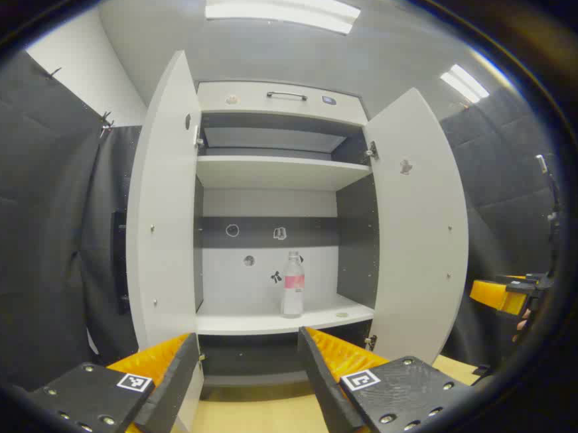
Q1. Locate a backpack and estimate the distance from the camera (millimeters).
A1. No backpack in view, so I can't say.

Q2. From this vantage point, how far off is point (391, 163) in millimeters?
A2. 507mm.

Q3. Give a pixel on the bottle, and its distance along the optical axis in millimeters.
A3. (292, 284), 533mm

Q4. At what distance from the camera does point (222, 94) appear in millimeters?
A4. 524mm.

